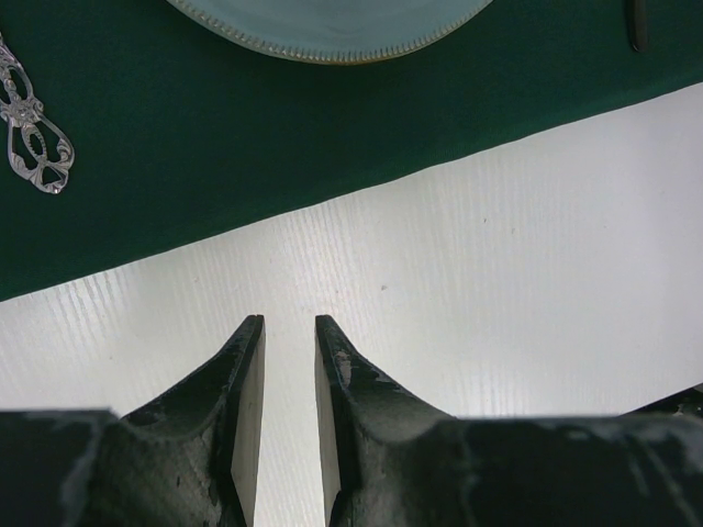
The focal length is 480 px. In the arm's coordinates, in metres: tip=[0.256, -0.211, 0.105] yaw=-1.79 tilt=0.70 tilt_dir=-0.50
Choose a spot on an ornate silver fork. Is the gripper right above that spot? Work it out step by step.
Ornate silver fork: pixel (21, 107)
Going straight down, the gripper lands at: (246, 262)
Gap right in the picture ≈ -0.093 m
Gap up in the picture ≈ 0.072 m
Picture right, in the arm's axes = (cos(yaw), sin(yaw)) = (cos(-1.79), sin(-1.79)) = (-0.217, -0.976)
Picture up, in the arm's axes = (-sin(yaw), cos(yaw)) = (0.976, -0.217)
Move = gap right × picture right + gap up × picture up = -0.093 × (-0.217, -0.976) + 0.072 × (0.976, -0.217) = (0.090, 0.075) m
Goal = tip + move = (0.256, -0.211) + (0.090, 0.075) = (0.346, -0.136) m
Distance to move = √(0.090² + 0.075²) = 0.117 m
Lined up (within 0.02 m)? 0.117 ≥ 0.02, so no
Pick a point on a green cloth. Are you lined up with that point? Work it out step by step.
Green cloth: pixel (224, 134)
Going straight down, the gripper lands at: (246, 262)
Gap right in the picture ≈ -0.011 m
Gap up in the picture ≈ 0.061 m
Picture right, in the arm's axes = (cos(yaw), sin(yaw)) = (cos(-1.79), sin(-1.79)) = (-0.217, -0.976)
Picture up, in the arm's axes = (-sin(yaw), cos(yaw)) = (0.976, -0.217)
Move = gap right × picture right + gap up × picture up = -0.011 × (-0.217, -0.976) + 0.061 × (0.976, -0.217) = (0.062, -0.003) m
Goal = tip + move = (0.256, -0.211) + (0.062, -0.003) = (0.318, -0.214) m
Distance to move = √(0.062² + (-0.003)²) = 0.062 m
Lined up (within 0.02 m)? 0.062 ≥ 0.02, so no
